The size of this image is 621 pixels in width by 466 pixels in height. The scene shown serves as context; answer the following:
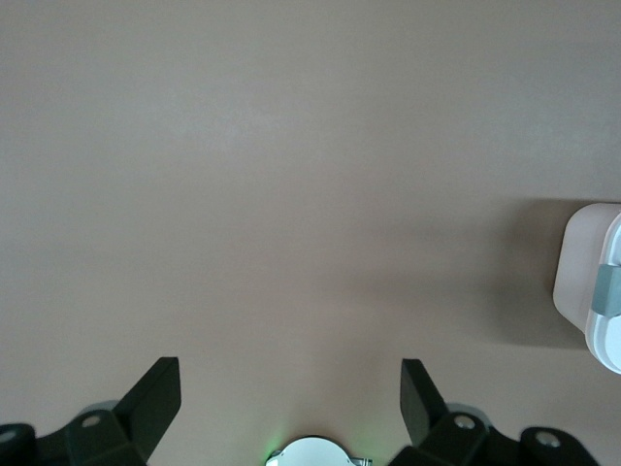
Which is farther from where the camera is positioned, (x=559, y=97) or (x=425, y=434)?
(x=559, y=97)

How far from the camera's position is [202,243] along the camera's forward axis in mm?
660

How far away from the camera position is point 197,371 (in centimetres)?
70.8

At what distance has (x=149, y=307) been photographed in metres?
0.689

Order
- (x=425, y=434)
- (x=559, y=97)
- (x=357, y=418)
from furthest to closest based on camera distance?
(x=357, y=418) > (x=559, y=97) > (x=425, y=434)

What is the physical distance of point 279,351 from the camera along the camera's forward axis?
2.265 feet

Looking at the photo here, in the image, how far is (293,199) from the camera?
636 mm

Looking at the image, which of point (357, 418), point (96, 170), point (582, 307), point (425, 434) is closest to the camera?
point (425, 434)

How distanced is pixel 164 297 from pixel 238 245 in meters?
0.172

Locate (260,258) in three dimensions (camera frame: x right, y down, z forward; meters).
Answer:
(-0.093, 0.038, 0.659)

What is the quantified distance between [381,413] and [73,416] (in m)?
0.610

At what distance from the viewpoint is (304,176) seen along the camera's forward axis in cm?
62.8

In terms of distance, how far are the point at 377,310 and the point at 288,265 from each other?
17.6 centimetres

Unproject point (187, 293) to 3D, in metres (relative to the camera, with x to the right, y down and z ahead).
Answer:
(-0.228, 0.102, 0.680)

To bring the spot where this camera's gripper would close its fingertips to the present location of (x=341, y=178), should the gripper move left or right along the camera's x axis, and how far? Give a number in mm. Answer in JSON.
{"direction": "right", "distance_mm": 56}

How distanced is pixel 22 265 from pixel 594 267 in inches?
36.69

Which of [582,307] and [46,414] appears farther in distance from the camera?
[46,414]

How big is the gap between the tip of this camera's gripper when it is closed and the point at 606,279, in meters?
0.490

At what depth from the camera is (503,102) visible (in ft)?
1.928

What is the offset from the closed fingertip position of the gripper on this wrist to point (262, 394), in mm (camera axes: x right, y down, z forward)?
(-86, 236, 546)

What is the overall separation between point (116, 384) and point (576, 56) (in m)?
0.977

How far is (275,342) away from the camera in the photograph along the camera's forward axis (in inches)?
27.07

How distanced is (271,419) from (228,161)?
0.489 m

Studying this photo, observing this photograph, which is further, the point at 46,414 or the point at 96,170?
the point at 46,414

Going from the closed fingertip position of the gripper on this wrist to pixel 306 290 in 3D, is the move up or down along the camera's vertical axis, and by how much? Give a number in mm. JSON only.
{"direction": "down", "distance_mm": 32}

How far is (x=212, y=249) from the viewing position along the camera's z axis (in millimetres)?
661

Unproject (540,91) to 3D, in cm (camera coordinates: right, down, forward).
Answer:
(35.5, -22.7, 58.1)
